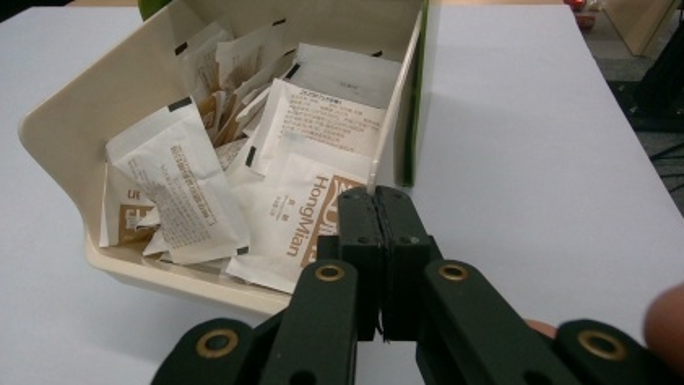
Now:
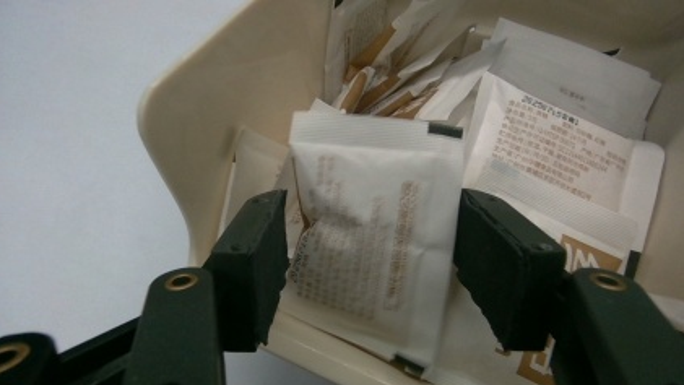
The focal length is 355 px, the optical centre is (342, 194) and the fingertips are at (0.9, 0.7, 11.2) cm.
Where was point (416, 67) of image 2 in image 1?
[246, 85]
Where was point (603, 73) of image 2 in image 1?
[370, 69]
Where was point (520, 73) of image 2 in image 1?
[314, 77]
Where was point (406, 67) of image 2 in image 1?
[240, 86]
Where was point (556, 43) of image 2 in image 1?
[337, 53]
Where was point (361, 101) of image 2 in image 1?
[222, 117]
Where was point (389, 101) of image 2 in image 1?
[234, 112]
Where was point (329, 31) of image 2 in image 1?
[180, 71]
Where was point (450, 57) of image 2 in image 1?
[275, 74]
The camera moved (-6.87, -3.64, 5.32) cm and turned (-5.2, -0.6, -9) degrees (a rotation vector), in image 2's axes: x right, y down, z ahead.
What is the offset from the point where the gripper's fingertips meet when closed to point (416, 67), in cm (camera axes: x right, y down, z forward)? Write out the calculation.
In image 1: (246, 85)
Lens distortion: small
With the camera's turn undone = (246, 85) rotated by (5.2, 0.6, 9) degrees = (268, 35)
Disparity in x = 268 - 416 = -148 px
Pixels from centre = 268 - 342 = -74 px
Depth = (focal length * move right - pixels from centre * move ahead) / disparity = (355 * (-6.87) - (-74) * 5.32) / (-148) = (-2438.85 - (-393.68)) / (-148) = -2045.17 / (-148) = 13.8 cm
Right of the camera = (x - centre x) * depth / focal length = (416 - 342) * 13.8 / 355 = 2.9 cm
Down from the camera = (y - centre y) * depth / focal length = (67 - 194) * 13.8 / 355 = -4.9 cm
From the fingertips = (right, down, depth) - fingertips = (2.9, -4.9, 13.8) - (0.9, 0.7, 11.2) = (2.0, -5.6, 2.6) cm
Between the fingers? no
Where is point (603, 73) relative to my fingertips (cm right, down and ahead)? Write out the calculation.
In image 1: (370, 69)
Lens distortion: small
With the camera's turn undone = (370, 69) rotated by (5.2, 0.6, 9) degrees = (397, 38)
Disparity in x = 397 - 603 = -206 px
Pixels from centre = 397 - 342 = 55 px
Depth = (focal length * move right - pixels from centre * move ahead) / disparity = (355 * (-6.87) - 55 * 5.32) / (-206) = (-2438.85 - 292.6) / (-206) = -2731.45 / (-206) = 13.3 cm
Right of the camera = (x - centre x) * depth / focal length = (603 - 342) * 13.3 / 355 = 9.8 cm
Down from the camera = (y - centre y) * depth / focal length = (73 - 194) * 13.3 / 355 = -4.5 cm
From the fingertips = (right, down, depth) - fingertips = (9.8, -4.5, 13.3) - (0.9, 0.7, 11.2) = (8.9, -5.2, 2.1) cm
Between the fingers? no
